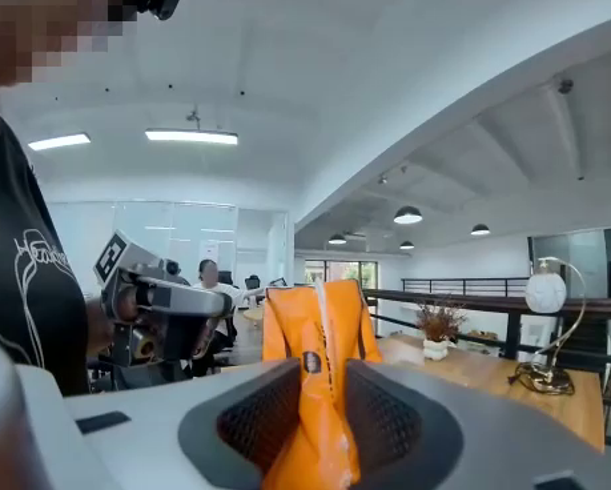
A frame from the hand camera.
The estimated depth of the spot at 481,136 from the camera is 3.14 m.
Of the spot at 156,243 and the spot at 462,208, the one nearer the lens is the spot at 156,243.
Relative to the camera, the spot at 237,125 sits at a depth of 3.72 m.
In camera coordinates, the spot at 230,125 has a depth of 3.70 m.
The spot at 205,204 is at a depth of 4.01 m.
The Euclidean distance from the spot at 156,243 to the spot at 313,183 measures 3.33 m.
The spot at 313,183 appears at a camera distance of 3.86 m.
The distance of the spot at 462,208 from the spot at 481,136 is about 4.02 m.
